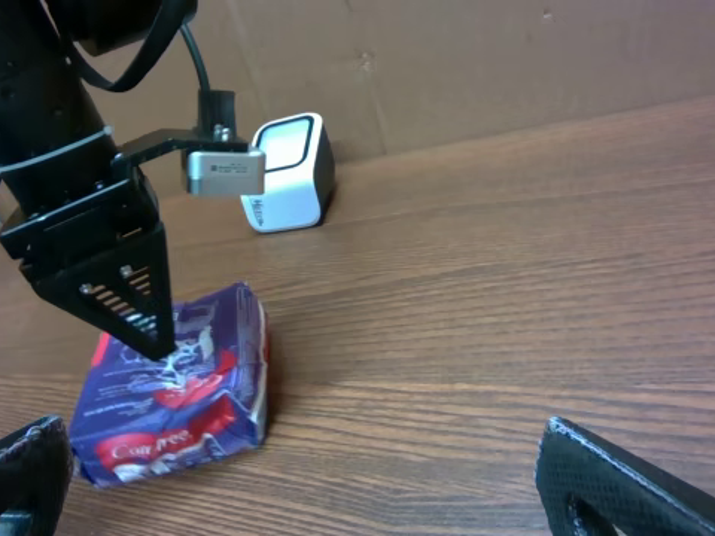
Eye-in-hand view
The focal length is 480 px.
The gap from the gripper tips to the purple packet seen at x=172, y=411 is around 209 mm.
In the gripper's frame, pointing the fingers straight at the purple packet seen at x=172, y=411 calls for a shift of 77 mm left and 124 mm down.
